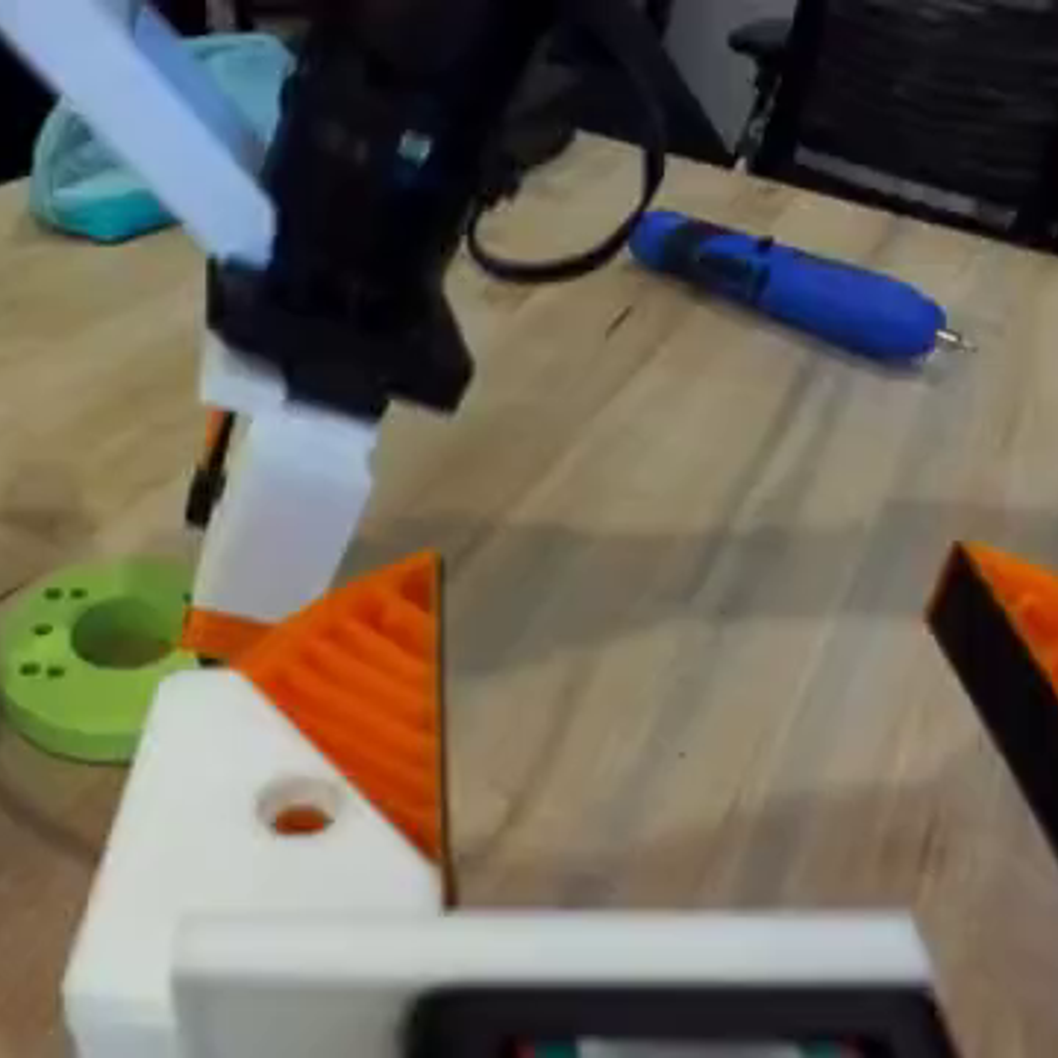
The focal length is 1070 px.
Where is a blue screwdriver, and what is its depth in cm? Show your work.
Location: (862, 310)
Endpoints: (786, 322), (812, 257)
Size in pixels = sqrt((812 - 786)^2 + (322 - 257)^2) = 70 px
True size: about 4.1 cm
Distance from the camera = focal length * true size / size in pixels = 1070 * 4.1 / 70 = 62.7 cm
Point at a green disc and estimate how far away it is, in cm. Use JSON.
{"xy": [92, 627], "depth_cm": 38.4}
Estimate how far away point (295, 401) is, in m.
0.277
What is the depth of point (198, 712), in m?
0.156
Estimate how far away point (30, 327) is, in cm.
57.7
